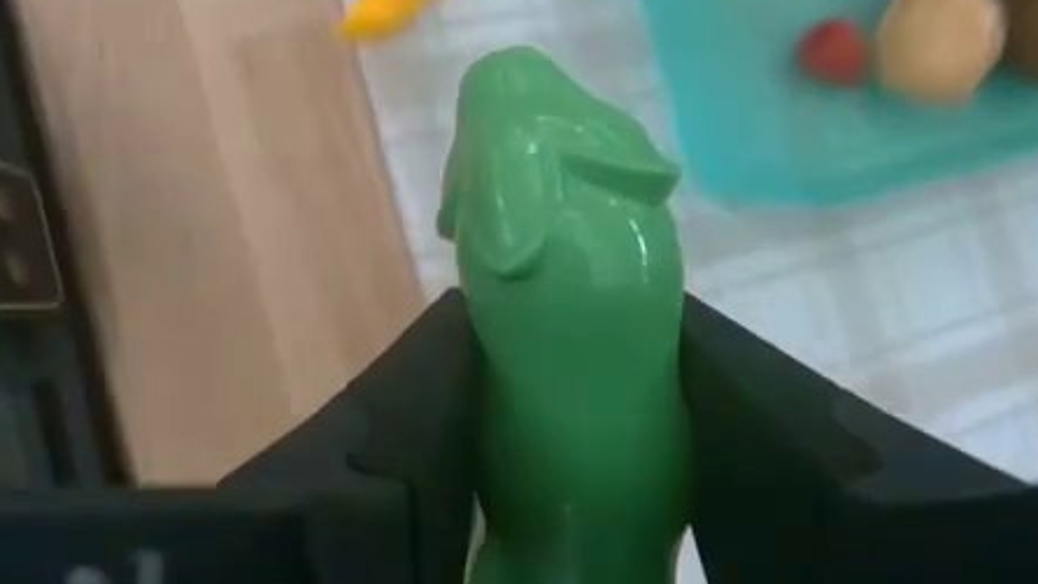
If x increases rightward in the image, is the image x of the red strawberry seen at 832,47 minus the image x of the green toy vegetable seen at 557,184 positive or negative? positive
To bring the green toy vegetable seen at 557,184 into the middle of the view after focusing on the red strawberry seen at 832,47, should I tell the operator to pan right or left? left
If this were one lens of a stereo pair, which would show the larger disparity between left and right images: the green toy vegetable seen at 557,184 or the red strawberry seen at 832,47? the green toy vegetable
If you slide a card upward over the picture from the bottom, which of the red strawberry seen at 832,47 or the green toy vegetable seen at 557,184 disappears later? the red strawberry
